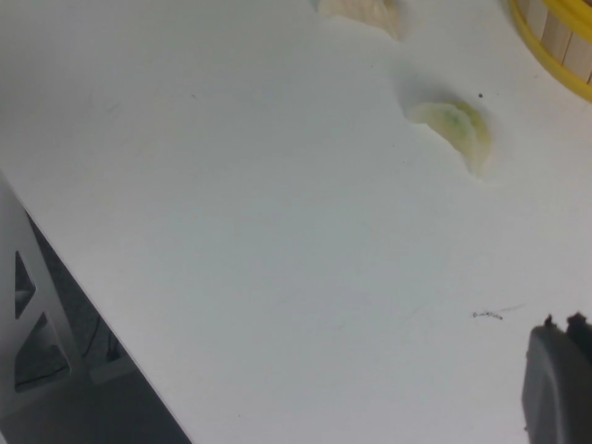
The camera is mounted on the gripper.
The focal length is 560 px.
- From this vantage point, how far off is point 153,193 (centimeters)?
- 40.9 cm.
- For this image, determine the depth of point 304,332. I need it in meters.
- 0.348 m.
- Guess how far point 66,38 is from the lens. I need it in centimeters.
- 47.5 cm.
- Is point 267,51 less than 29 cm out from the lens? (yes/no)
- No.
